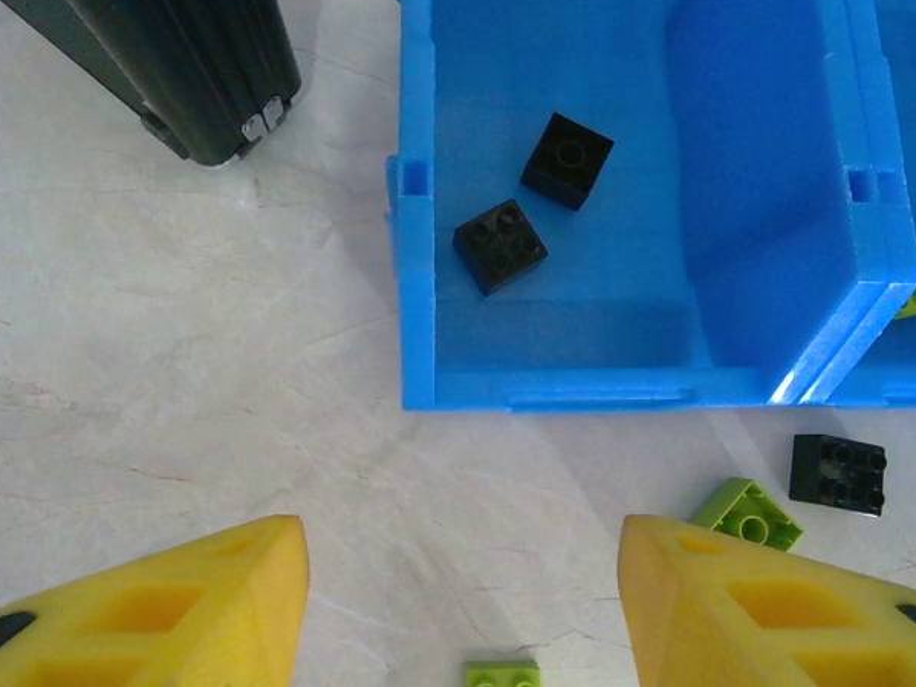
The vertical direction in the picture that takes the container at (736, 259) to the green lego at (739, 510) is down.
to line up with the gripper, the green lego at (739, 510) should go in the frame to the left.
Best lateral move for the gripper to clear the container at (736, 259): left.
